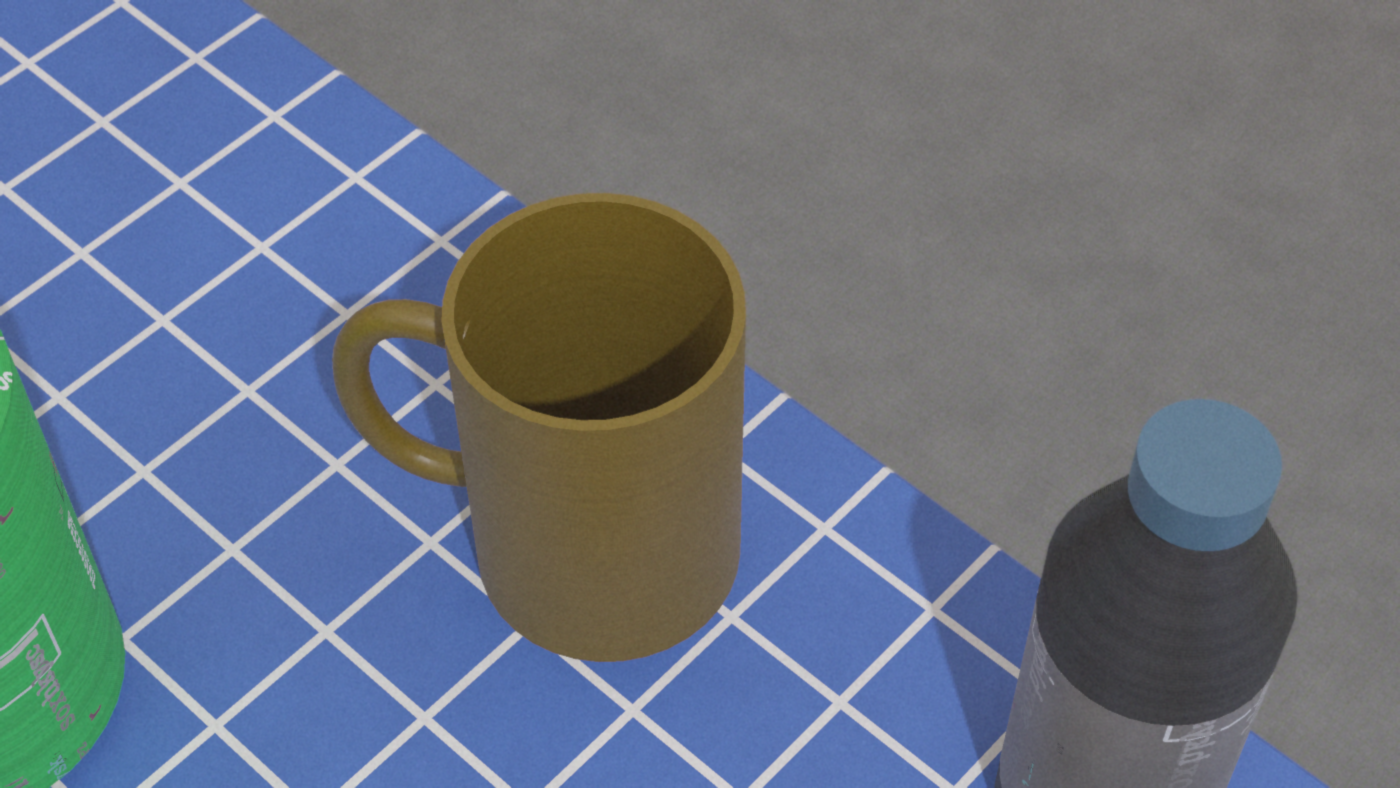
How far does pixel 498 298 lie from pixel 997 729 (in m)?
0.178

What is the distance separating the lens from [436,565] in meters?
0.644

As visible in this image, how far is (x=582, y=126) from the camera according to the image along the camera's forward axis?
2.014 m

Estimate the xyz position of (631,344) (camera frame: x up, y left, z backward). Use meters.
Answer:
(0.014, 0.019, -0.626)

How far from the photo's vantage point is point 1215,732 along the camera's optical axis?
0.513 m

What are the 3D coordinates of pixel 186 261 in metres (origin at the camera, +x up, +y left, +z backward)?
(0.042, 0.162, -0.711)

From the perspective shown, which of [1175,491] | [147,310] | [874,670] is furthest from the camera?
[147,310]

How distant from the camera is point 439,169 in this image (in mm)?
734

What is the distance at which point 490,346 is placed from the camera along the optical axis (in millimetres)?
601

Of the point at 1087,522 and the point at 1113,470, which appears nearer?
the point at 1087,522

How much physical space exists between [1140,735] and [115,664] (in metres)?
0.275

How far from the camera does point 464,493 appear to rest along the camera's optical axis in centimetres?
65.9

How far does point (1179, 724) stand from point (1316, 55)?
1.670m

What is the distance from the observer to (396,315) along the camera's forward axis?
576mm

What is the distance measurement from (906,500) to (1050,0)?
60.19 inches

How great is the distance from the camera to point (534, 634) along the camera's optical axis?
624 millimetres

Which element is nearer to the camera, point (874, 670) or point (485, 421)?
point (485, 421)
